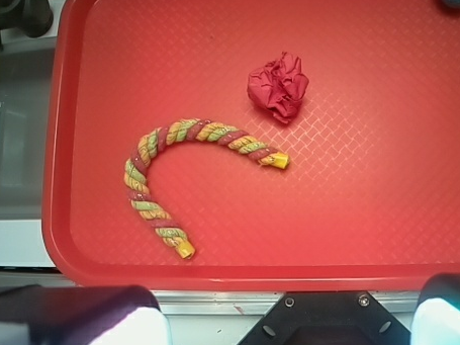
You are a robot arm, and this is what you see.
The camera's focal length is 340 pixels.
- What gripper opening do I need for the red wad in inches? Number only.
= 1.7
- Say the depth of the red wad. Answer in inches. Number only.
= 10.5
